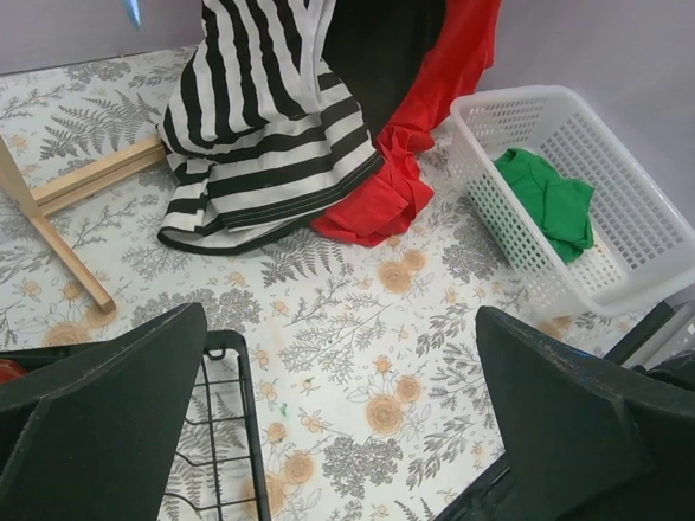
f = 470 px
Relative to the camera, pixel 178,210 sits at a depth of 50.3 cm.
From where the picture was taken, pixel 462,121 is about 61.5 cm away.
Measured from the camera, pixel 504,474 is 50.3 cm away.
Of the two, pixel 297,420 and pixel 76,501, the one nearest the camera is pixel 76,501.
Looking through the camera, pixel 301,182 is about 52.6 cm away.
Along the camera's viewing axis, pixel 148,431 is 10.8 cm out.
